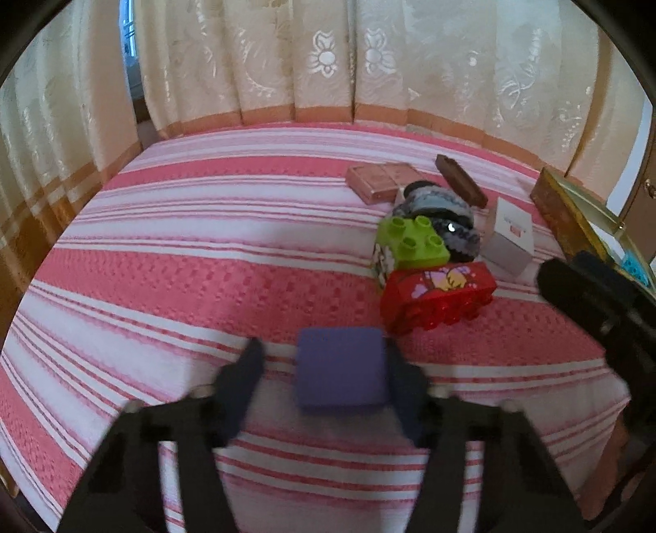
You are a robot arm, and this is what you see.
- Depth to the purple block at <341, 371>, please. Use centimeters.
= 10.0
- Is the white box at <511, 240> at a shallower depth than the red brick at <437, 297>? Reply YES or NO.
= NO.
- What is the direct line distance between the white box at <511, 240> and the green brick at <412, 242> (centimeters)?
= 10.1
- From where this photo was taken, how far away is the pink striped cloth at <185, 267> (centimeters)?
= 16.1
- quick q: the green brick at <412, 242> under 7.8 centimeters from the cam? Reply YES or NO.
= NO.
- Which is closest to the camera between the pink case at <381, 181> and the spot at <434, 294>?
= spot at <434, 294>
